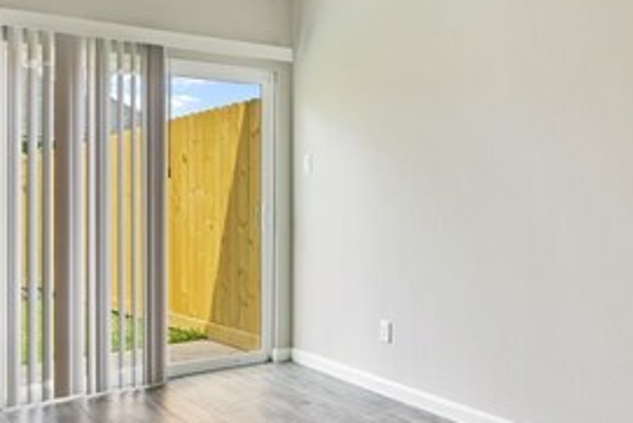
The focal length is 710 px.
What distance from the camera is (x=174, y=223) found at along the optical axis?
5780mm

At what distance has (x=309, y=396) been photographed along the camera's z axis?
13.6ft

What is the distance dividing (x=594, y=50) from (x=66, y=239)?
2869mm

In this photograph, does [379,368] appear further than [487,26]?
Yes

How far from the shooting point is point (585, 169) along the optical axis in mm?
3157

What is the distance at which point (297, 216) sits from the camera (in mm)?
4894

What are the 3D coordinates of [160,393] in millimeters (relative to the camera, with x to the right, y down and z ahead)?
(-934, 1079, 4148)

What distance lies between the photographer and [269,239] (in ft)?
16.1

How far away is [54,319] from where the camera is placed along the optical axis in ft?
12.9

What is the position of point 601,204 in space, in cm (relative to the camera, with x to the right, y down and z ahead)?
(122, -3, 310)

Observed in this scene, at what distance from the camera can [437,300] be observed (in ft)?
12.6

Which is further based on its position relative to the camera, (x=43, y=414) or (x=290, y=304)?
(x=290, y=304)

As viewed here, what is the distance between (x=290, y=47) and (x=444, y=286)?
6.87 ft

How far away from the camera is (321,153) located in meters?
4.69

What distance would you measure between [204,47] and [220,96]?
601mm

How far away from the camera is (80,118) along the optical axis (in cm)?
396

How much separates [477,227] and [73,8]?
257 cm

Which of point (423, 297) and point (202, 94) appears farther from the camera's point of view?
point (202, 94)

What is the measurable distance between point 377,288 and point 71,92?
2.11 m

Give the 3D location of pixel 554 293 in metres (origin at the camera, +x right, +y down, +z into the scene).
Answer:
(1.08, 0.37, 3.29)

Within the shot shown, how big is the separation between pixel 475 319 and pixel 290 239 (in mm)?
1659
